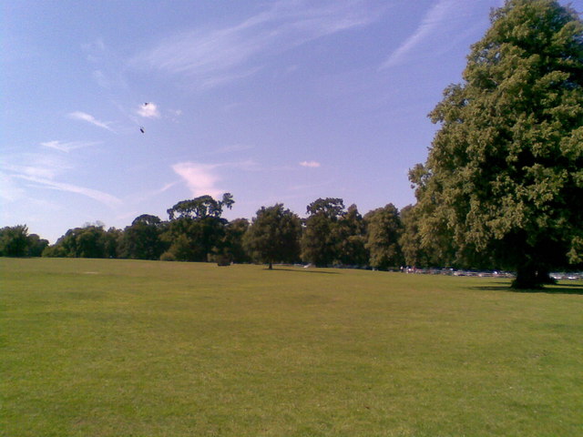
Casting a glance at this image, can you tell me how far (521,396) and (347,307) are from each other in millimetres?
12390

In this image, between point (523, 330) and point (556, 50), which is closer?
point (523, 330)

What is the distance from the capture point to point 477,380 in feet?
25.7

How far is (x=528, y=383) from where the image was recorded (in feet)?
25.1

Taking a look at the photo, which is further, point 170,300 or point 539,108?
point 539,108

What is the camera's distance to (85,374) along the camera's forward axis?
7723mm

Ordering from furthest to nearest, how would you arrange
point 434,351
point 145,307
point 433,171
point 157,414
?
point 433,171
point 145,307
point 434,351
point 157,414

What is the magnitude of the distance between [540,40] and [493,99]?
5.25m

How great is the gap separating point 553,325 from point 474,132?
1503cm

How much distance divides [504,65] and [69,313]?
1101 inches

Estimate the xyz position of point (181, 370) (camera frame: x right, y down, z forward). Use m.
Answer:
(-2.12, 2.93, 8.13)

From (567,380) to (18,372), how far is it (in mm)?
10145

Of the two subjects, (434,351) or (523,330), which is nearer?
(434,351)

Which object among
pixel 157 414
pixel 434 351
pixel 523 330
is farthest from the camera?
pixel 523 330

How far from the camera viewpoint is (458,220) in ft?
91.2

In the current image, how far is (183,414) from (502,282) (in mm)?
45157

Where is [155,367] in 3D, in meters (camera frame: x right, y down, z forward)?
(-2.69, 2.94, 8.33)

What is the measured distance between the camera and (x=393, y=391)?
7.06 meters

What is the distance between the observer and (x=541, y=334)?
12562 millimetres

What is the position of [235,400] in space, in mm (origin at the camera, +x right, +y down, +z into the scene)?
(-869, 2821, 6539)

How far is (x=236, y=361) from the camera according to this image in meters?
8.88

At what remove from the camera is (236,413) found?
6.00m

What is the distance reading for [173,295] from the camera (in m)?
23.1
